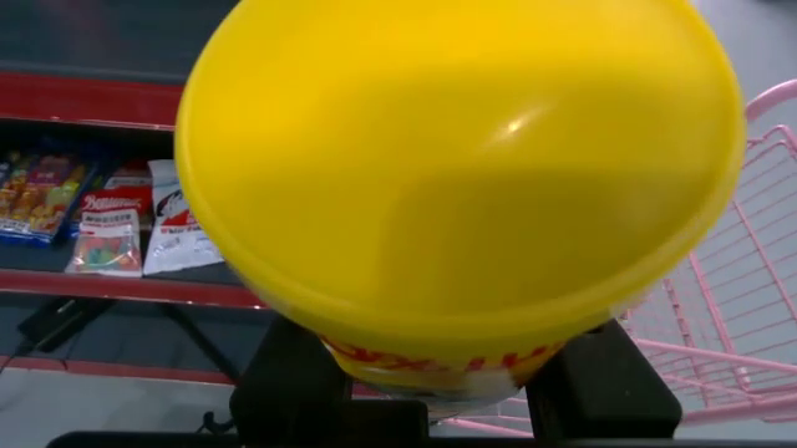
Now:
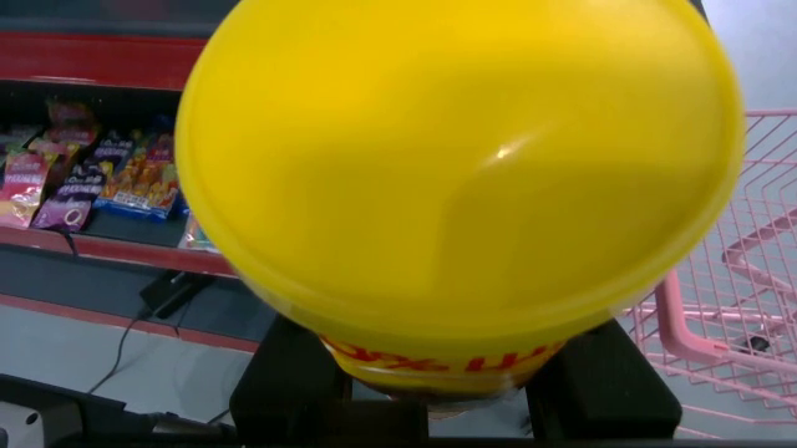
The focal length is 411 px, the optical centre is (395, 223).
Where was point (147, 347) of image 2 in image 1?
[25, 386]
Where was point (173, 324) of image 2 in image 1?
[60, 357]
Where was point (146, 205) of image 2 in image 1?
[27, 230]
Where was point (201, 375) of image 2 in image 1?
[94, 409]
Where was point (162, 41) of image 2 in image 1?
[43, 78]
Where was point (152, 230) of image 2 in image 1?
[31, 256]
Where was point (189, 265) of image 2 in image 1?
[82, 290]
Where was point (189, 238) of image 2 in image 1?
[78, 261]
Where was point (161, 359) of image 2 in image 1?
[44, 397]
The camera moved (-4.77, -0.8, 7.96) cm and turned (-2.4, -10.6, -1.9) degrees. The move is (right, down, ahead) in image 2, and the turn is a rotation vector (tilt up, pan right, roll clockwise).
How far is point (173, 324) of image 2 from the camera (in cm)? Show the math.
Match in image 1: (60, 357)
Lens distortion: small
Corrected for the turn = (60, 357) rotated by (2.4, 10.6, 1.9) degrees = (171, 315)
Disparity in y = 315 - 324 = -9 px, too small to triangulate
Estimated depth ≈ 108.4 cm
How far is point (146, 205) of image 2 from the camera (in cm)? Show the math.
Match in image 1: (27, 230)
Lens distortion: small
Corrected for the turn = (27, 230) rotated by (2.4, 10.6, 1.9) degrees = (146, 203)
Disparity in y = 203 - 205 = -2 px, too small to triangulate
Estimated depth ≈ 73.8 cm
